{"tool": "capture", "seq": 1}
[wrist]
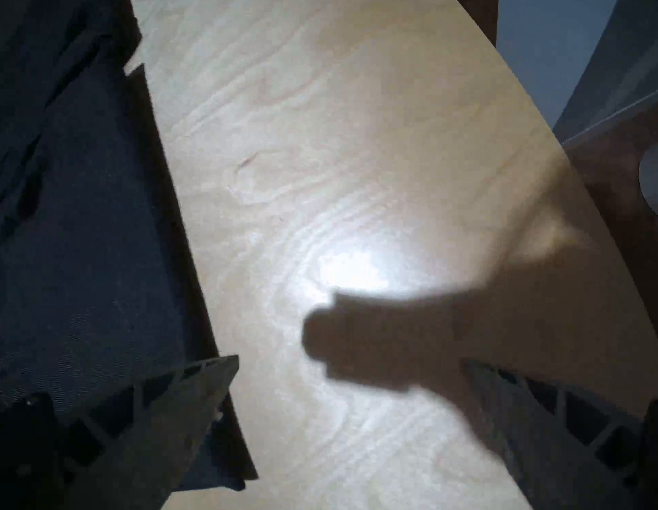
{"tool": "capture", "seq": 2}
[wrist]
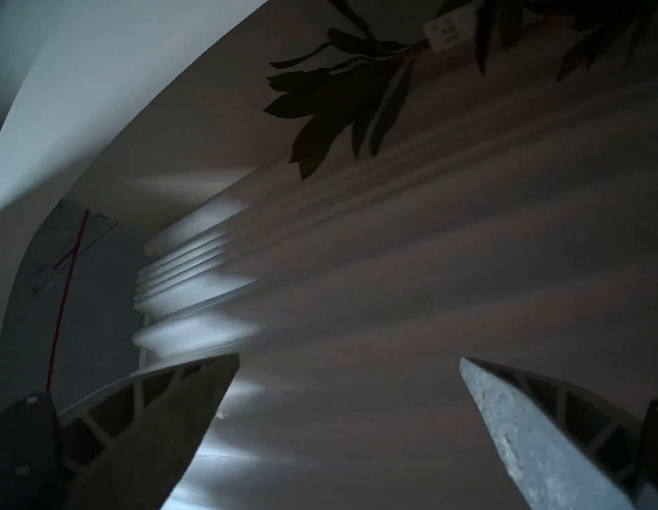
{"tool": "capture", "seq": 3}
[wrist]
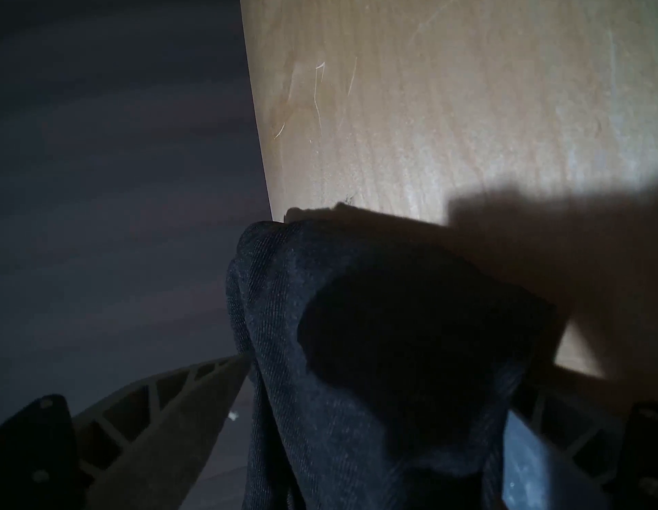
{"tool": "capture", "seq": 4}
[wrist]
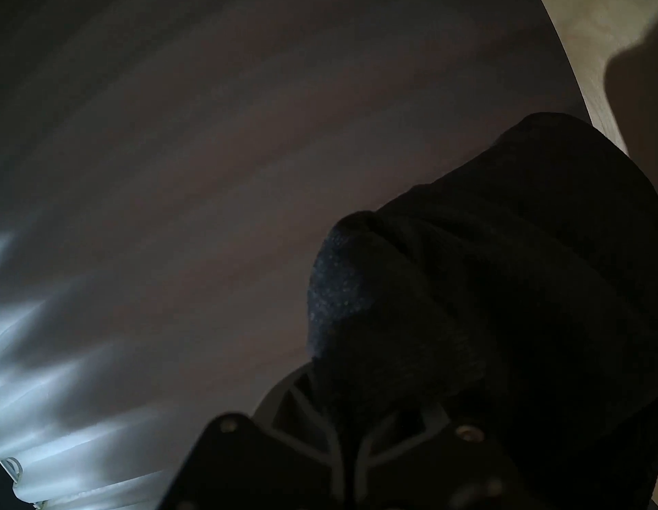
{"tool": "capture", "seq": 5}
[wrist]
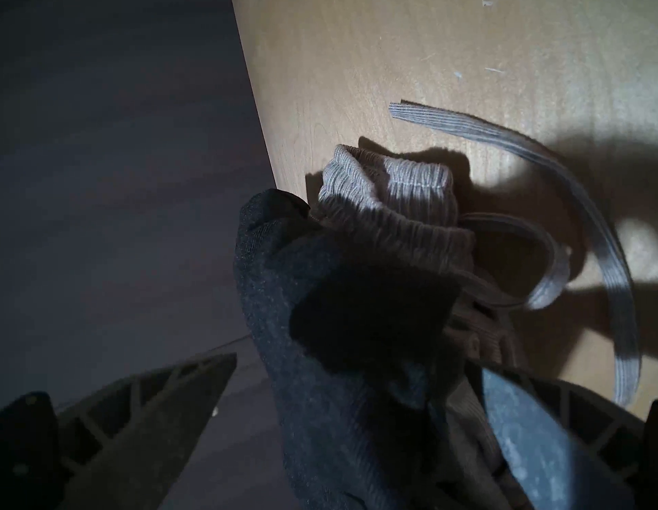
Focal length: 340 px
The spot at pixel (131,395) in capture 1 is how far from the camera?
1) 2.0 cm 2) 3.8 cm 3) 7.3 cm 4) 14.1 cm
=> 3
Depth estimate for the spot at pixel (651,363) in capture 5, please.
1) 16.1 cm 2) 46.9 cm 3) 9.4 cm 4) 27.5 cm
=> 3
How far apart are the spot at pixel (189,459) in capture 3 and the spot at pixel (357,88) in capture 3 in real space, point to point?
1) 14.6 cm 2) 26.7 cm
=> 1
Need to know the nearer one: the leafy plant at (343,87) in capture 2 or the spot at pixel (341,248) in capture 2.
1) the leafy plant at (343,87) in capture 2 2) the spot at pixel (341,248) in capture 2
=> 1
